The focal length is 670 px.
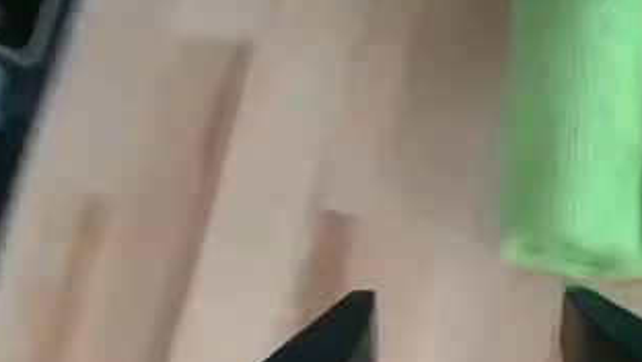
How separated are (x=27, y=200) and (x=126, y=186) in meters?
0.048

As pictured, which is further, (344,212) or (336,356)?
(344,212)

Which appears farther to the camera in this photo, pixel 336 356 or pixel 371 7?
pixel 371 7

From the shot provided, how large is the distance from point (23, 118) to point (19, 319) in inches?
3.21

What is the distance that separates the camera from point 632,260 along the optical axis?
0.592 feet

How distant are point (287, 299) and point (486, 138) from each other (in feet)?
0.278

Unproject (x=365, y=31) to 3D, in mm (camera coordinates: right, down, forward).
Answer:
(16, -52, 234)

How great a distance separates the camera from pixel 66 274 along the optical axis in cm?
26.6

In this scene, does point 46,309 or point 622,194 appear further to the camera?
point 46,309

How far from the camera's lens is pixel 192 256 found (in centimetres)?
24.4

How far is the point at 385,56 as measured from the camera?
22.8 centimetres

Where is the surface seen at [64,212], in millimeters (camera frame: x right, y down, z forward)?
(-98, 13, 272)

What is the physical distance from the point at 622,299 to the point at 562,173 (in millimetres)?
41

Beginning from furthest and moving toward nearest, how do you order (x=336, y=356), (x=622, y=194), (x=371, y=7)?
(x=371, y=7) → (x=622, y=194) → (x=336, y=356)

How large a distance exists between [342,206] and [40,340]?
0.131 metres

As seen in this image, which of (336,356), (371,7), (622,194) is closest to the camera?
(336,356)

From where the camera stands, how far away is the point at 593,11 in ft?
0.592

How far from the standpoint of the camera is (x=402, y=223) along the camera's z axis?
0.214 meters

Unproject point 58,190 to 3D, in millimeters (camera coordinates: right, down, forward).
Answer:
(-101, 4, 276)

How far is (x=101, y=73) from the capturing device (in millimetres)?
279

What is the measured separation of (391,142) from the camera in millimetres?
221

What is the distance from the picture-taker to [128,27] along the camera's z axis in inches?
10.95
